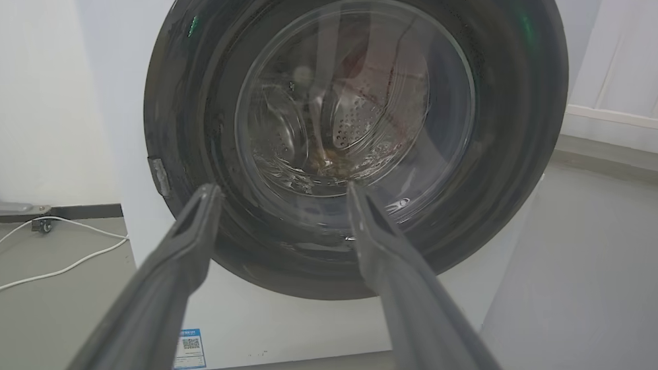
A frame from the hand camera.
Tell me the distance from the camera to the spot at pixel [134, 52]. Use centimetres.
=> 31.5
How far is the spot at pixel [526, 139] from me, looking through this camera? Use centimetres.
=> 43.3
Find the real distance, not the image one, between the spot at pixel [134, 52] and the spot at pixel [171, 195]. Use centimetres.
=> 16.4
which one is more distant the spot at pixel [78, 290] or the spot at pixel [375, 345]
=> spot at pixel [78, 290]
I'd like the distance from the camera to the spot at pixel [473, 101]. Use centimetres.
=> 42.0
Which is at a greater distance from the camera, the spot at pixel [171, 195] or the spot at pixel [286, 239]?
=> spot at pixel [286, 239]
